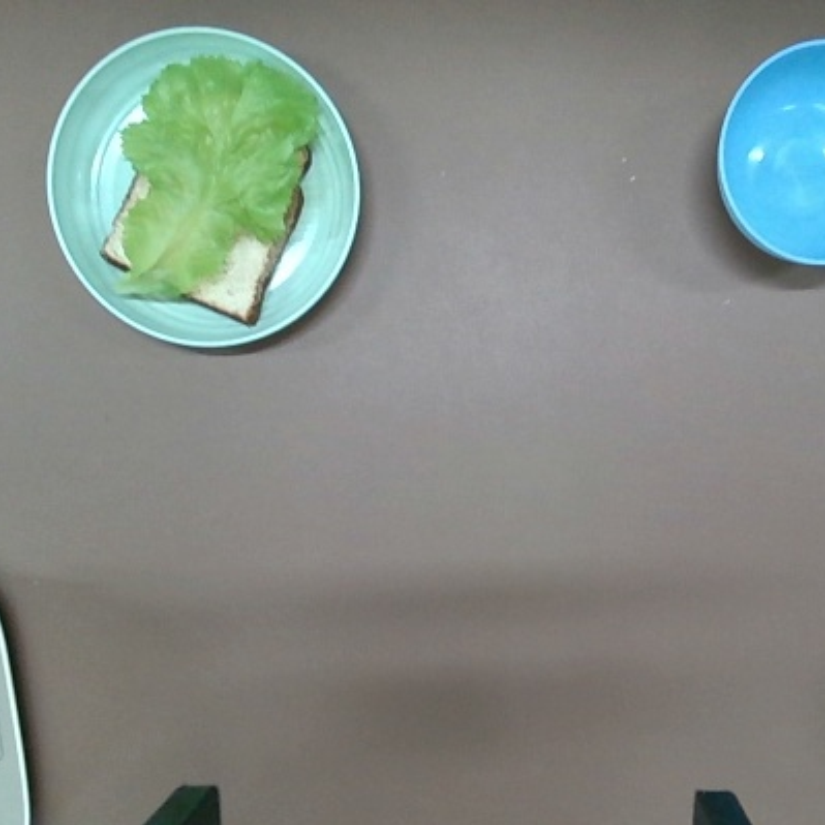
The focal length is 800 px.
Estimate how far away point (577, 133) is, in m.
0.531
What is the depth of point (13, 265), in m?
0.533
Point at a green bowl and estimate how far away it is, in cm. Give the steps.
Position in the image: (87, 174)
Endpoints: (48, 188), (358, 188)
Apparent size = 358 - 48 = 310 px
Actual size ≈ 19.8 cm
Distance from the camera = focal length * actual size / apparent size = 800 * 19.8 / 310 = 51.1 cm
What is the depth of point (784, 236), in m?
0.525
